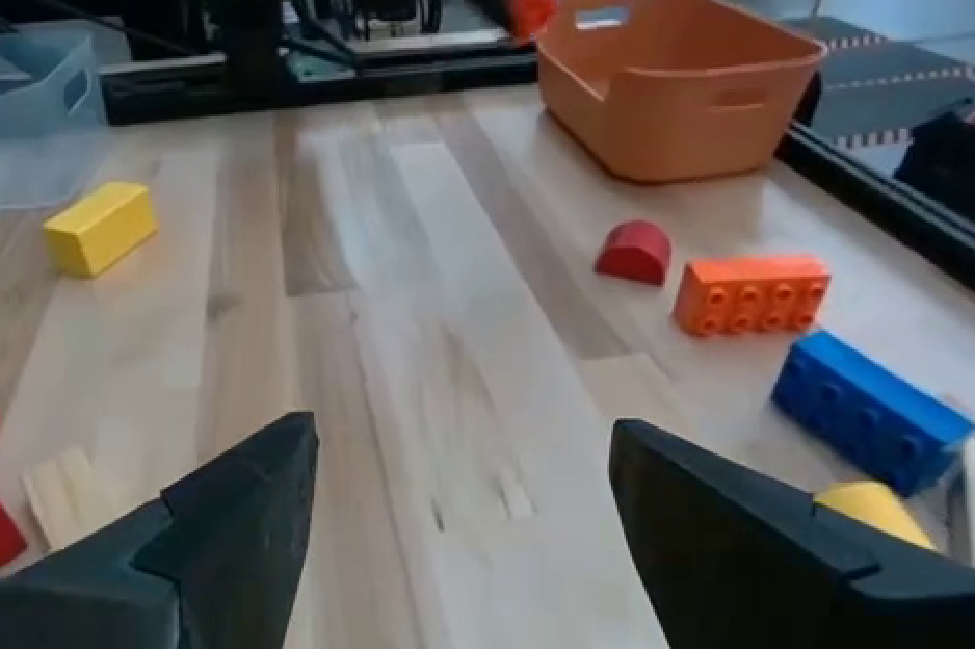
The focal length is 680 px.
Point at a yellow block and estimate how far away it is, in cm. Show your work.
Position in the image: (98, 229)
Endpoints: (53, 259), (148, 200)
Size in the image = sqrt((148 - 53)^2 + (259 - 200)^2) = 112 px
Physical size: about 6.5 cm
Distance from the camera = focal length * physical size / size in the image = 680 * 6.5 / 112 = 39.5 cm
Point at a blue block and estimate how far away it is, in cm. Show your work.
Position in the image: (861, 408)
Endpoints: (843, 454), (890, 376)
Size in the image = sqrt((890 - 843)^2 + (454 - 376)^2) = 91 px
Physical size: about 3.6 cm
Distance from the camera = focal length * physical size / size in the image = 680 * 3.6 / 91 = 26.9 cm
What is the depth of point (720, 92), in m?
0.411
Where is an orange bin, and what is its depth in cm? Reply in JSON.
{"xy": [676, 75], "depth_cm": 39.9}
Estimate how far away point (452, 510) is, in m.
0.259
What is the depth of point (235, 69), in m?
0.577
